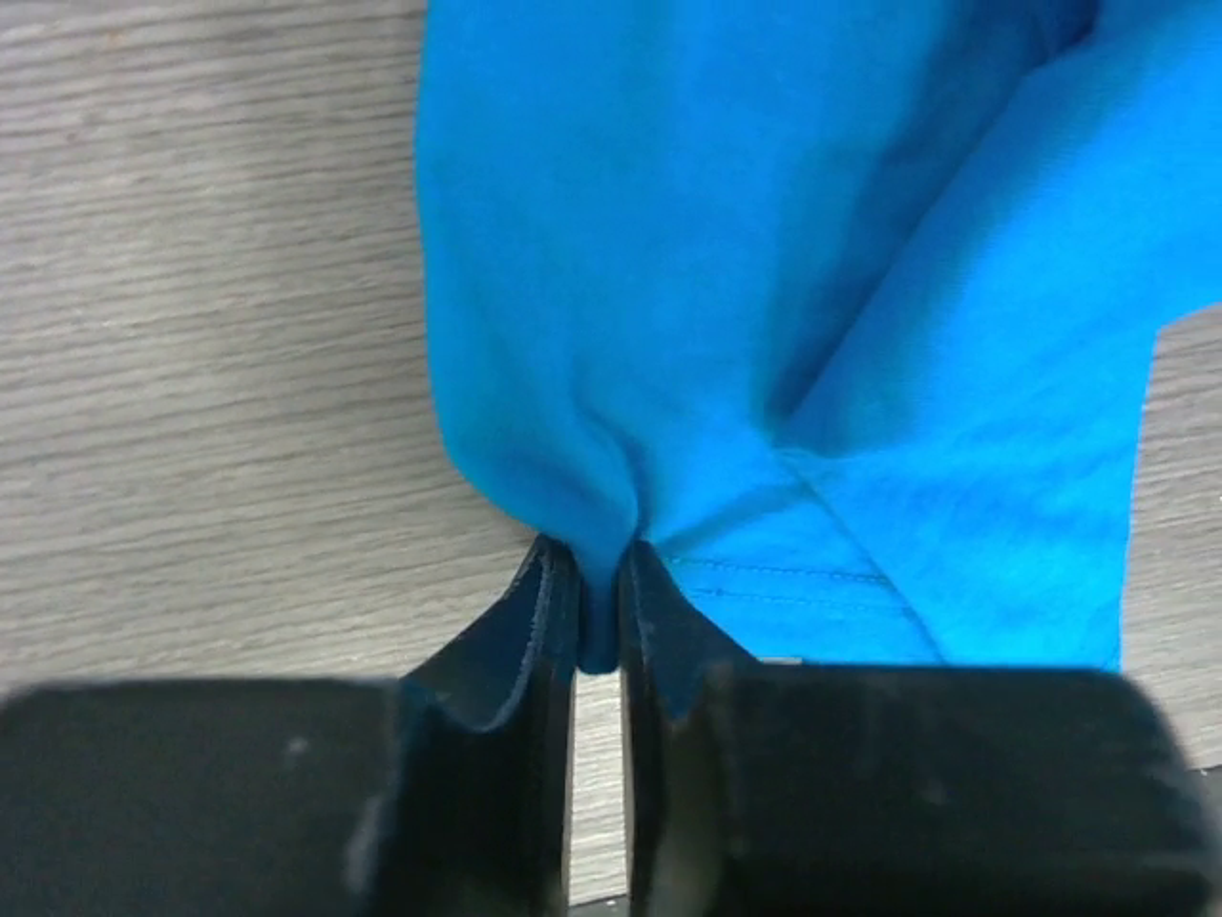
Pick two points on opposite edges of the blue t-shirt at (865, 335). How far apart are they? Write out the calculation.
True size ≈ 13.2 cm
Endpoints: (430, 335), (1154, 335)
Size in pixels = 1154 - 430 = 724 px
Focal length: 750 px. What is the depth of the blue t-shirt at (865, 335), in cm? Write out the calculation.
Distance from the camera = focal length × true size / size in pixels = 750 × 13.2 / 724 = 13.7 cm
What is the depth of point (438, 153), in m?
0.112
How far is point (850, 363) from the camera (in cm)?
13.3
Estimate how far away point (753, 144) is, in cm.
11.9
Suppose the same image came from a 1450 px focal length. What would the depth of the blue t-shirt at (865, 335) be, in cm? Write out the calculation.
Distance from the camera = focal length × true size / size in pixels = 1450 × 13.2 / 724 = 26.4 cm
